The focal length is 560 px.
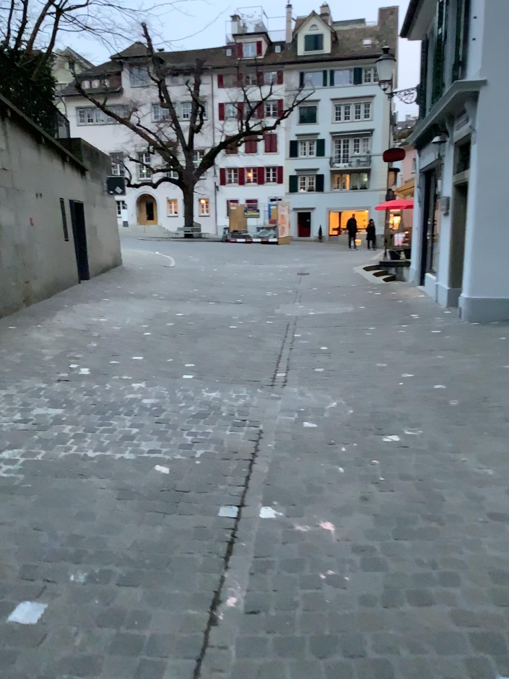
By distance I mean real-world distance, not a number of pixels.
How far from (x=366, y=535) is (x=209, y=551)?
670 millimetres

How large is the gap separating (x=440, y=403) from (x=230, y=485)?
73.0 inches

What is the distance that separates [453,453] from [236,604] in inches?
65.7

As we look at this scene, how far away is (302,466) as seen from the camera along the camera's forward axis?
314 cm

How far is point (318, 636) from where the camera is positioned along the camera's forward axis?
6.02ft

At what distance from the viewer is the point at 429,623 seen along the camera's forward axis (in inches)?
73.0

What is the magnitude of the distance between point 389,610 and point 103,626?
3.22 feet

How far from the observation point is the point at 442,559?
7.18 ft

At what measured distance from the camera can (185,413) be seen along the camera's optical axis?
13.2ft

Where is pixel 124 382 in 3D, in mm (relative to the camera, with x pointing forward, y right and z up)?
(4805, -1104, -428)

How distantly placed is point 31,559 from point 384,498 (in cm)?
160

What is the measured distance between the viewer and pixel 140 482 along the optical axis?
2.96 meters

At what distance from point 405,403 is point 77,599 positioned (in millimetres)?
2746

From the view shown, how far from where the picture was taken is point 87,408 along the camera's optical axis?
4129 millimetres

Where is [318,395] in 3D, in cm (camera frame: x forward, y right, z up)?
(442, 51, -50)

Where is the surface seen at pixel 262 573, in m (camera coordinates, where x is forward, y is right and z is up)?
(2.20, 0.04, -0.94)

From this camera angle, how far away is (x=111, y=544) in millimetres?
2387

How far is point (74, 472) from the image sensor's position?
3072 millimetres
